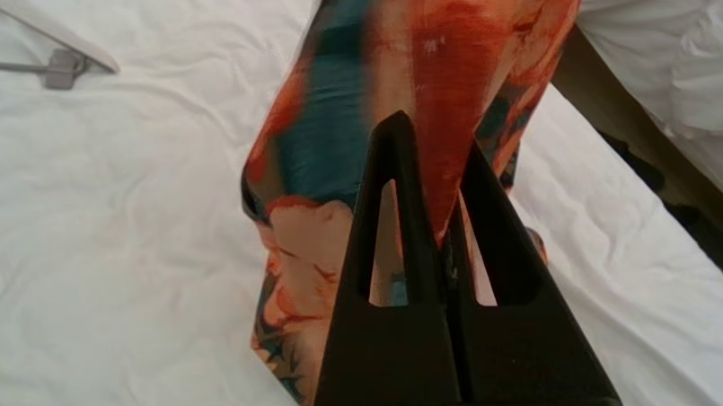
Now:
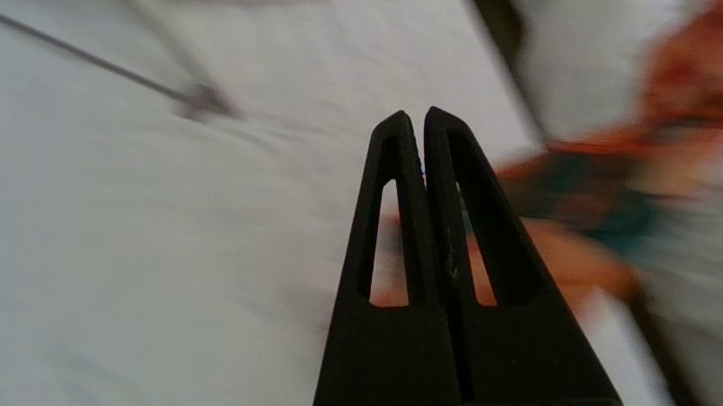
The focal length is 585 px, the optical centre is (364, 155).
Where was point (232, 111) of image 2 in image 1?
[107, 67]
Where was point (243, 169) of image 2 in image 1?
[131, 122]
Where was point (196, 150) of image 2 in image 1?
[71, 120]
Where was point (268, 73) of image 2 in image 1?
[135, 13]
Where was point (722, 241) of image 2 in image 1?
[711, 32]
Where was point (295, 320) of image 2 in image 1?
[228, 262]
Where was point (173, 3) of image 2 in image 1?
out of view
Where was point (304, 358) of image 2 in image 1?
[248, 300]
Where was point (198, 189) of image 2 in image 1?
[84, 160]
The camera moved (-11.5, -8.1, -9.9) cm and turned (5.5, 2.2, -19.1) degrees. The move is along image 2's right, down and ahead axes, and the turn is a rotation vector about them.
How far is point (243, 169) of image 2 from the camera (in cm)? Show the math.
Same point in image 1: (131, 122)
Lens distortion: small
With the camera's turn undone = (131, 122) rotated by (-5.5, -2.2, 19.1) degrees = (121, 98)
Disparity in x = 121 - 243 = -122 px
Pixels from centre = 121 - 364 = -243 px
Depth = (focal length × move right - pixels from centre × move ahead) / disparity = (585 × (-11.5) - (-243) × (-9.9)) / (-122) = (-6727.5 - 2405.7) / (-122) = -9133.2 / (-122) = 74.9 cm
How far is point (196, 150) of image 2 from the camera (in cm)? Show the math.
Same point in image 1: (71, 120)
Lens distortion: small
With the camera's turn undone = (71, 120) rotated by (-5.5, -2.2, 19.1) degrees = (64, 76)
Disparity in x = 64 - 196 = -132 px
Pixels from centre = 64 - 364 = -300 px
Depth = (focal length × move right - pixels from centre × move ahead) / disparity = (585 × (-11.5) - (-300) × (-9.9)) / (-132) = (-6727.5 - 2970) / (-132) = -9697.5 / (-132) = 73.5 cm
